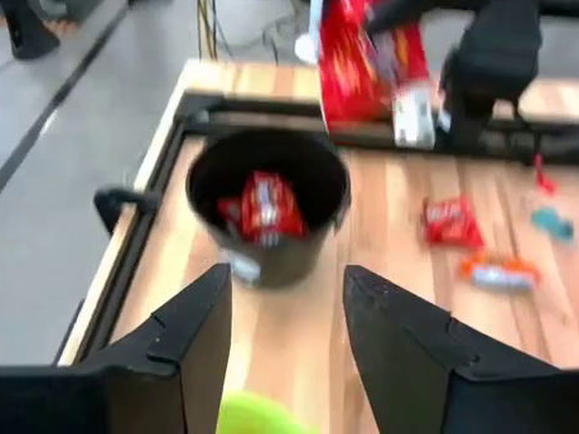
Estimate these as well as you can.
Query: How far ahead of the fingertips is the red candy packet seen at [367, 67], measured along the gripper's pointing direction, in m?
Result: The red candy packet seen at [367, 67]: 0.158 m.
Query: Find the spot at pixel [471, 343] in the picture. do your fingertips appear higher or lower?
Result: In the picture, the fingertips appear higher than the spot at pixel [471, 343].
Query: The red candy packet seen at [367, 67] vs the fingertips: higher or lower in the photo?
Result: The red candy packet seen at [367, 67] is higher in the photo.
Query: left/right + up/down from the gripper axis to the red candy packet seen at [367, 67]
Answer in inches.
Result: It's 2.3 in right and 2.1 in up in the gripper's frame.
